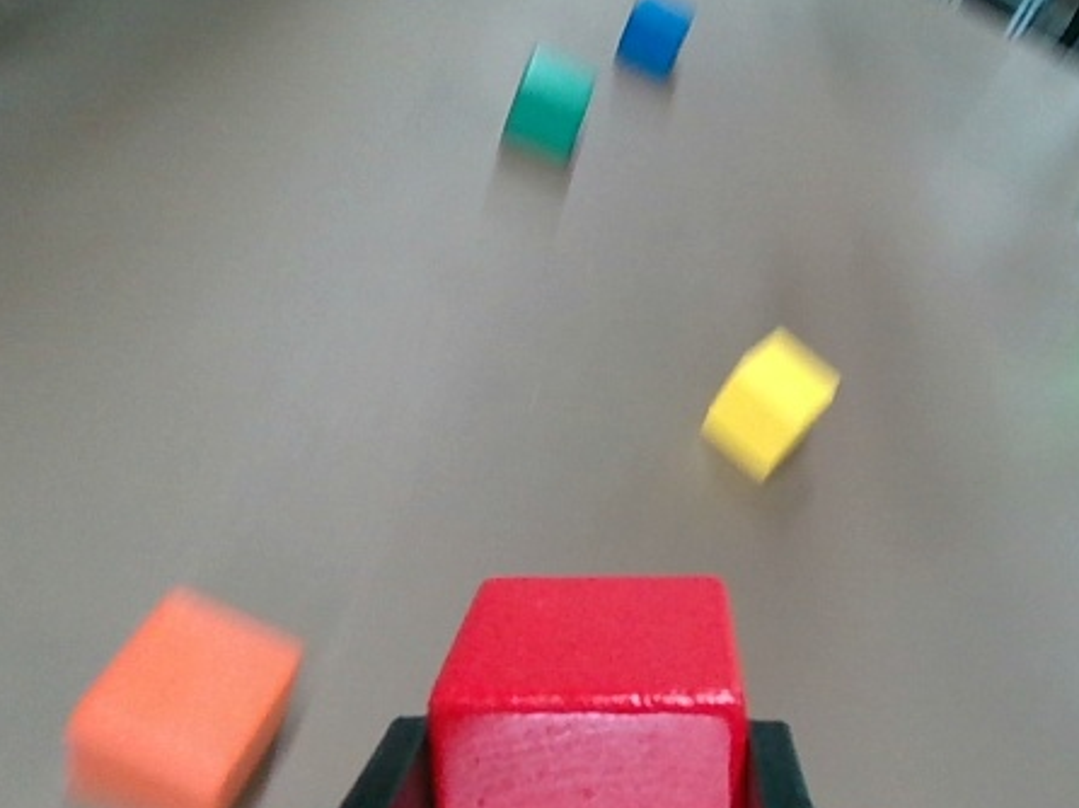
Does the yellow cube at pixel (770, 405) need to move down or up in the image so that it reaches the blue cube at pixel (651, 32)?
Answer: up
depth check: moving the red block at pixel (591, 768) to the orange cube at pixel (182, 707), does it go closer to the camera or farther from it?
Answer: farther
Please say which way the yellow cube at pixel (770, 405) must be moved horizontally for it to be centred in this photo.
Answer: left
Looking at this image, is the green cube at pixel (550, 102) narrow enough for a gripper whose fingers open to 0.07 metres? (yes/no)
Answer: yes
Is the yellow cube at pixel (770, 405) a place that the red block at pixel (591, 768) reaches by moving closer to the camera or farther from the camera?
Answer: farther
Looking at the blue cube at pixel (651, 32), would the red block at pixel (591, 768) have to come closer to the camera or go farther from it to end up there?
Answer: farther
